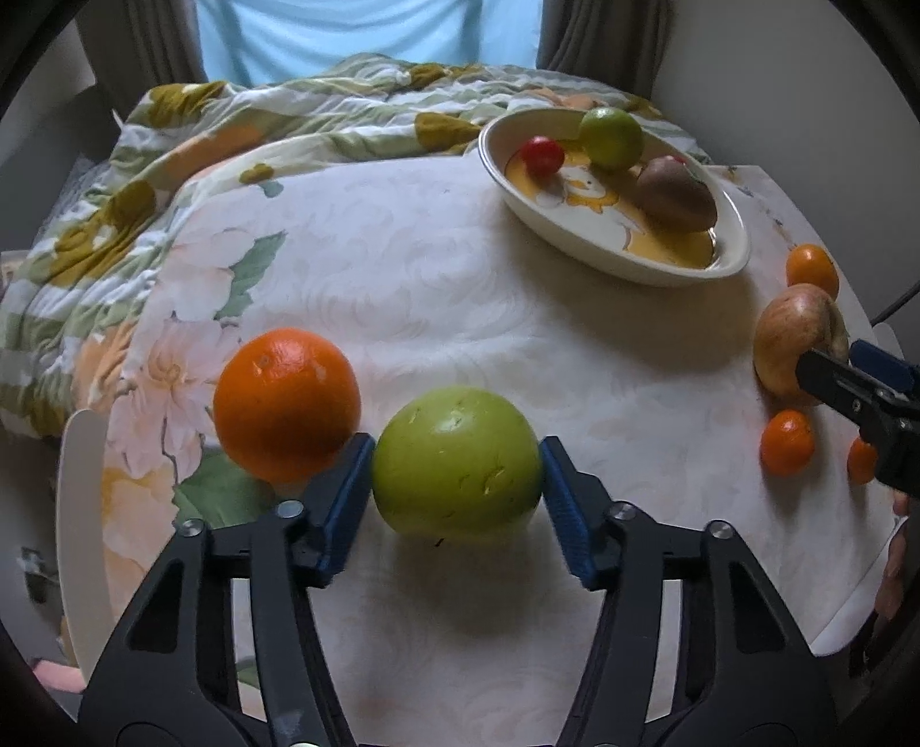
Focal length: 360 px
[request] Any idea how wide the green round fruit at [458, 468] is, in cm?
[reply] 4.9 centimeters
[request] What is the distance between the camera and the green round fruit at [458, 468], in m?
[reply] 0.087 meters
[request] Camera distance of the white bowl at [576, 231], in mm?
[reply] 152 millimeters
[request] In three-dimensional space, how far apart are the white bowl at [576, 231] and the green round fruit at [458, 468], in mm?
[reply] 120 millimeters
